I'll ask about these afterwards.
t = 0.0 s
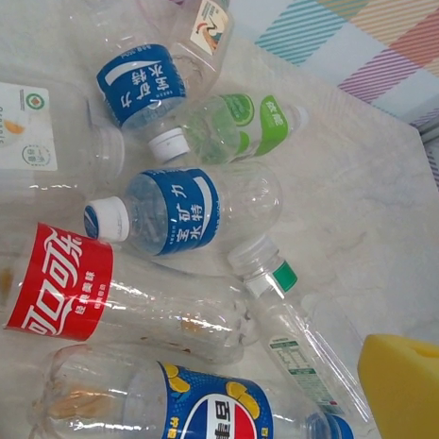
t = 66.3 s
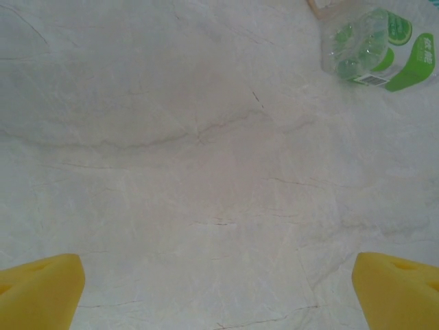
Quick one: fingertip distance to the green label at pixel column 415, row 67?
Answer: 27.9 centimetres
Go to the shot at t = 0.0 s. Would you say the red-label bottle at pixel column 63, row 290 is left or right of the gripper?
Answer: left
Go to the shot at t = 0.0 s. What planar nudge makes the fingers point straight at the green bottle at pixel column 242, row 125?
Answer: right 6.3 centimetres, then up 0.1 centimetres
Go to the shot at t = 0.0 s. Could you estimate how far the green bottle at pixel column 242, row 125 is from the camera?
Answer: 32.6 centimetres
